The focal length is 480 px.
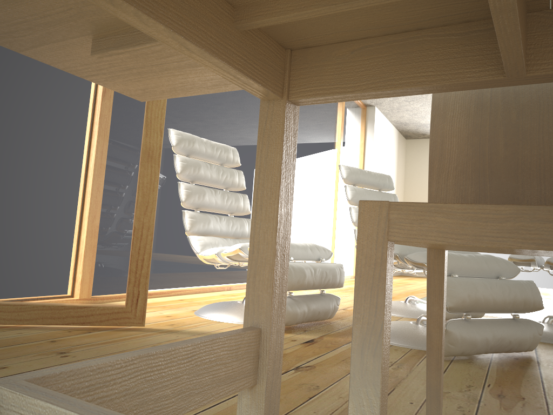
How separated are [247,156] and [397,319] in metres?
1.84

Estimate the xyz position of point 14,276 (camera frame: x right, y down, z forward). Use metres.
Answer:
(-0.98, 0.31, 1.78)

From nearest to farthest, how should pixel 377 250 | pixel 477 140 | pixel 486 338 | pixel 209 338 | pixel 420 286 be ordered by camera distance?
pixel 377 250
pixel 209 338
pixel 477 140
pixel 486 338
pixel 420 286

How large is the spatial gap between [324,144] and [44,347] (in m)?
4.33

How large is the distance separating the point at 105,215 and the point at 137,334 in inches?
19.0

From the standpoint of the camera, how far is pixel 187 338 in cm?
181

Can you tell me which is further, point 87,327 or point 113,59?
point 87,327

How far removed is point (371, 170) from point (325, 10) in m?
6.26

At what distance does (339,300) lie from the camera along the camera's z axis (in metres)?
2.46

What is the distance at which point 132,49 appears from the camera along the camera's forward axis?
827 millimetres

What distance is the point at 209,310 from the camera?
2353mm

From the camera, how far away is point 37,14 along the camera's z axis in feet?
2.57

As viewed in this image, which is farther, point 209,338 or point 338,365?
point 338,365

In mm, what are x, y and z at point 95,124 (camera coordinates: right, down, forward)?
(-724, -275, 1918)

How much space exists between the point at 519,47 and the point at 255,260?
51cm

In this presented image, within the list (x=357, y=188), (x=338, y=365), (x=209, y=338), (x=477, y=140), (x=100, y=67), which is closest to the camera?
(x=209, y=338)

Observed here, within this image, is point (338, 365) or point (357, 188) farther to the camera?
point (357, 188)

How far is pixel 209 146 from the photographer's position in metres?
2.79

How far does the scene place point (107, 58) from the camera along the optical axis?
0.96 metres

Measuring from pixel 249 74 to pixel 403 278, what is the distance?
279 inches

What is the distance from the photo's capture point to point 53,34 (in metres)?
0.86

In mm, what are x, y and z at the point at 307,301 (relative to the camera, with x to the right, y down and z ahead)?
(143, 505, 2238)

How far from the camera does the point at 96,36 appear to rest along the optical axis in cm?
85
